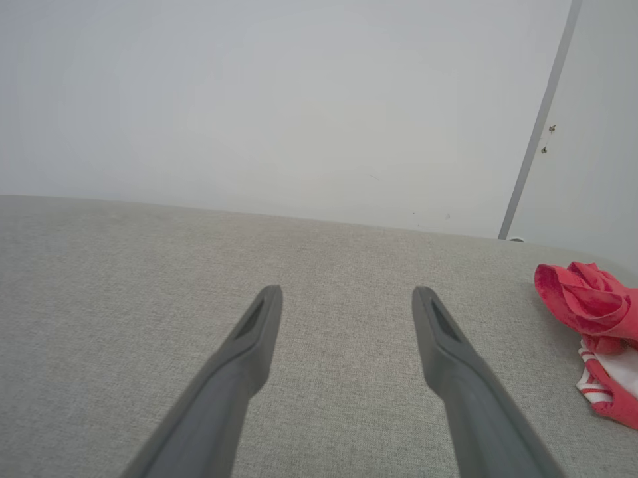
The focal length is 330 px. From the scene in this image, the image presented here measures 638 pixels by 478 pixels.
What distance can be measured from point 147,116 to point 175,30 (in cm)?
15.5

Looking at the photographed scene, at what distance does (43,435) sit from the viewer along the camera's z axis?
0.187 meters

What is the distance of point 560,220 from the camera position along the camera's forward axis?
1.981 feet

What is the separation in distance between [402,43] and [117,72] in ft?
1.587

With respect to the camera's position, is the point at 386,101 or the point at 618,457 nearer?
the point at 618,457

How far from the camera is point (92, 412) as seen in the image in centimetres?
19.8

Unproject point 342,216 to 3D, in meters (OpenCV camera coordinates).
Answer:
(0.046, -0.043, 0.639)

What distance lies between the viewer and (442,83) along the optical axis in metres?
0.513

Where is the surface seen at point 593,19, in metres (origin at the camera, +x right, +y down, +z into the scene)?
(0.411, -0.331, 0.470)

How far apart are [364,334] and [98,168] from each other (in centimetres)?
69.3

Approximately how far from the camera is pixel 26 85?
65.5cm

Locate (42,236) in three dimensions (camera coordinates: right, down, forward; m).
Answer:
(-0.318, -0.003, 0.398)

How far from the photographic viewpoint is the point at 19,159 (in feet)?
2.400

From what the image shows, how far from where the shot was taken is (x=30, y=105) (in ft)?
2.206

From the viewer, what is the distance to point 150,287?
0.301 m

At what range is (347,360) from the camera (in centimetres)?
22.7

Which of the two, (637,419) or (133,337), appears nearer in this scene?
(637,419)

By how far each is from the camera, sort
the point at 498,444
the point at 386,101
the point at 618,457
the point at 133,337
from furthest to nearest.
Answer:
the point at 386,101 > the point at 133,337 > the point at 618,457 > the point at 498,444

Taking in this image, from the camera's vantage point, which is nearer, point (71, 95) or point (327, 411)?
point (327, 411)

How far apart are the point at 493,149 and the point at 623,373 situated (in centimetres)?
42.5

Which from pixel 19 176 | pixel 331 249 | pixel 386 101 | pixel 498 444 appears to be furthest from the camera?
pixel 19 176

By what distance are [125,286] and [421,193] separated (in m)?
0.475

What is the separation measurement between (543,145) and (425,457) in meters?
0.586
